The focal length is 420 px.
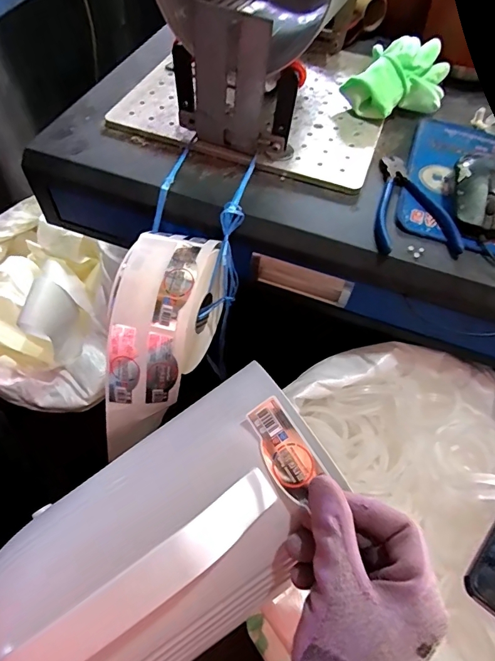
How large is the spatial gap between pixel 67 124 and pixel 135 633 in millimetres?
486

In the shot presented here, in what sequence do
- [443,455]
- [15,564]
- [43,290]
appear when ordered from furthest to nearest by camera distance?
1. [43,290]
2. [443,455]
3. [15,564]

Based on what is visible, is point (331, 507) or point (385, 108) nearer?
point (331, 507)

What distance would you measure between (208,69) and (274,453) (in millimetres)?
348

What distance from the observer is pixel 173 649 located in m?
0.279

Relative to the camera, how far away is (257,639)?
15.68 inches

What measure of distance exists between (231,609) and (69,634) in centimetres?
10.9

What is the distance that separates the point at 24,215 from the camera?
76.2 centimetres

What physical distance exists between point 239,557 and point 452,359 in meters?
0.314

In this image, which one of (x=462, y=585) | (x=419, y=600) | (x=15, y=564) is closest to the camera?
(x=419, y=600)

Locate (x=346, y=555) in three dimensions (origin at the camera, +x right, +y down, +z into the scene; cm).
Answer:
(5.6, 12.7, 23.4)

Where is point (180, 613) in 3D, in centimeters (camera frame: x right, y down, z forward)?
(-4.3, 18.4, 26.9)

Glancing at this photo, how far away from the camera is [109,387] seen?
39.7cm

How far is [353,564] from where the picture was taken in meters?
0.233

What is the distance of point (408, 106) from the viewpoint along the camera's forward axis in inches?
19.82

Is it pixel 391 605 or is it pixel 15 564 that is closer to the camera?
pixel 391 605

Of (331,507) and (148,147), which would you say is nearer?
(331,507)

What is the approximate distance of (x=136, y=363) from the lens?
38.5 centimetres

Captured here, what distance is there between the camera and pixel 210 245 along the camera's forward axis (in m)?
0.393

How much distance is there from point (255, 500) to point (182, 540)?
5.6 cm

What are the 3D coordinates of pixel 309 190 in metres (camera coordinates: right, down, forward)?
(0.065, -0.146, 0.434)

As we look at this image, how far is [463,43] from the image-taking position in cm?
55.0

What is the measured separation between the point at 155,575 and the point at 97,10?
1.391 meters
